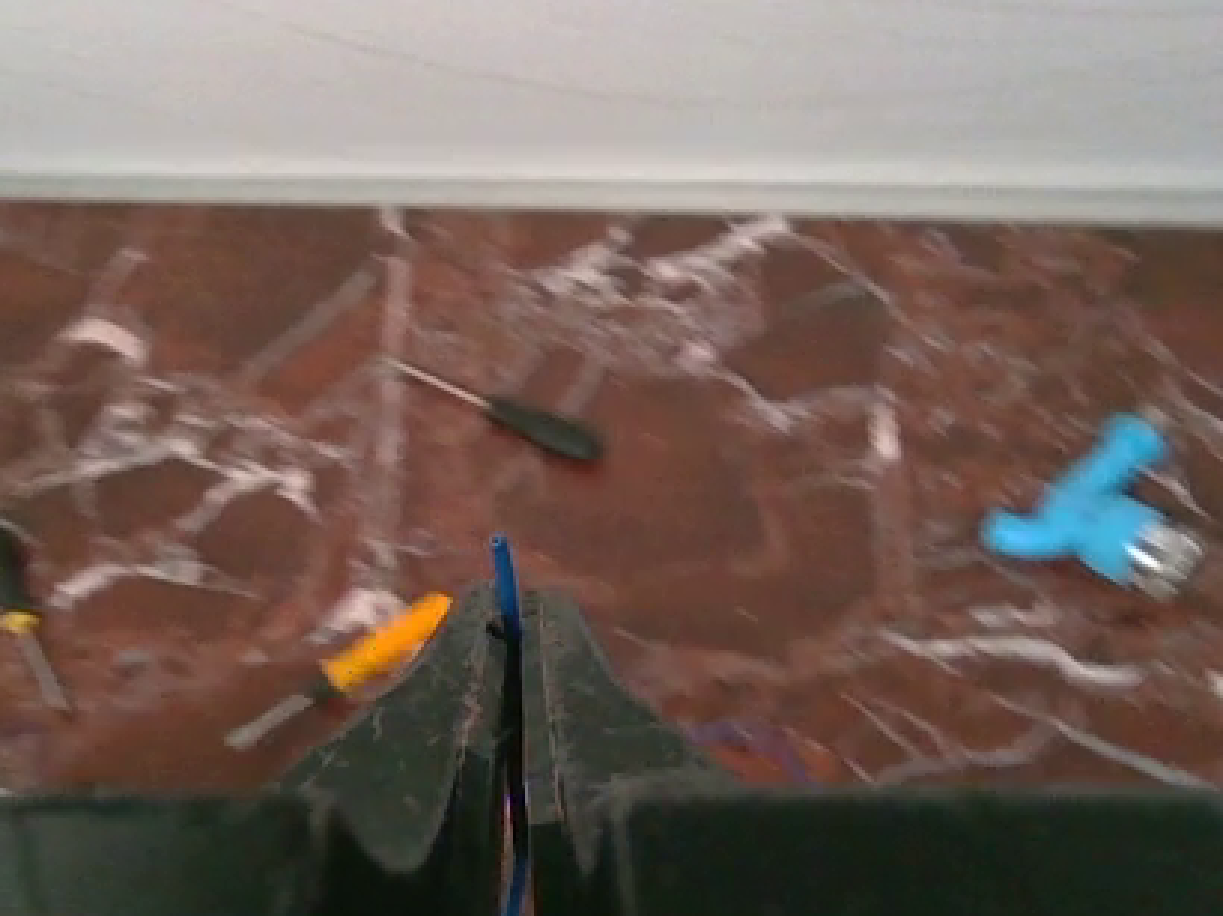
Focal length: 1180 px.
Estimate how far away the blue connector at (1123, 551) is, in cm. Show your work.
Actual span ≈ 7.1 cm
Opposite edges: (1063, 476), (1158, 595)
Span in the image = √((1158 − 1063)² + (595 − 476)²) = 152 px
Depth = focal length × actual span / span in the image = 1180 × 7.1 / 152 = 55.1 cm
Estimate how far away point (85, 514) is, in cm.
69.6
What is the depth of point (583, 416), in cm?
66.6
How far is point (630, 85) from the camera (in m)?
0.691
